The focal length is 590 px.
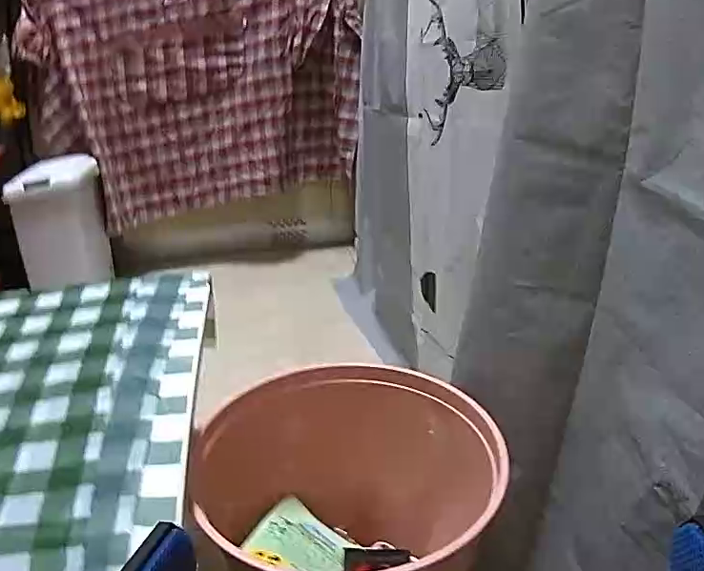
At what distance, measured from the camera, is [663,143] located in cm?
32.1

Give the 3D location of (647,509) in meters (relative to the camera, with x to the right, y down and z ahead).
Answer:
(0.184, 0.138, 0.315)

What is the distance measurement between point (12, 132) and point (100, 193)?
28.2cm

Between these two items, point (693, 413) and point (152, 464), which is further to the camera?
point (152, 464)

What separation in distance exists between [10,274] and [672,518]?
4.590ft

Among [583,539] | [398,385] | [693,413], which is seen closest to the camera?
[693,413]

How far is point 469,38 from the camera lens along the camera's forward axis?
1.913ft

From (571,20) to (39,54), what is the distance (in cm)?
122.6

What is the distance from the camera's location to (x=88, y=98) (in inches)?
48.94

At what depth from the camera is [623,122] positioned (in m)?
0.37

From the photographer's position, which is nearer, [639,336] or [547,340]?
[639,336]

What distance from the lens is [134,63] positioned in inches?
48.88

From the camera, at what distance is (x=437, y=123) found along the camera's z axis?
0.70m

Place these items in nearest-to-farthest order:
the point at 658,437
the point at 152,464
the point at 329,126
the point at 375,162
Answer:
the point at 658,437
the point at 152,464
the point at 375,162
the point at 329,126

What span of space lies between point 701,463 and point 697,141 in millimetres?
182

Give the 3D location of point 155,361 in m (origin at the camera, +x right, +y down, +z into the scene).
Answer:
(-0.177, 0.063, 0.500)

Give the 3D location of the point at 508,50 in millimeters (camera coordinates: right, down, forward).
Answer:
(142, -229, 516)

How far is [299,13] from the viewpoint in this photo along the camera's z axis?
1.24 m

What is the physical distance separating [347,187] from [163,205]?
1.536 ft

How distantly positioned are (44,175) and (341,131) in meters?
0.69

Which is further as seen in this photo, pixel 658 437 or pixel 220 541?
pixel 220 541

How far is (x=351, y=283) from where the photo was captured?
54.02 inches

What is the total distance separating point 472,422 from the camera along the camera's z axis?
479 mm
